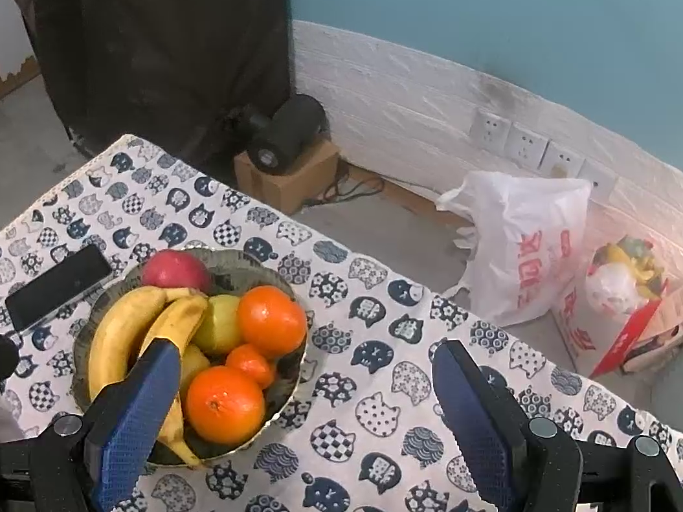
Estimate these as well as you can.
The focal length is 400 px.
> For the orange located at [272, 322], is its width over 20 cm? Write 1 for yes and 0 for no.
0
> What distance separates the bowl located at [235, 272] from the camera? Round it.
47 cm
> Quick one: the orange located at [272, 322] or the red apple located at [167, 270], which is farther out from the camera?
the red apple
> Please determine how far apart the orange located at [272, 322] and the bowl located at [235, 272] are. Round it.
15 cm
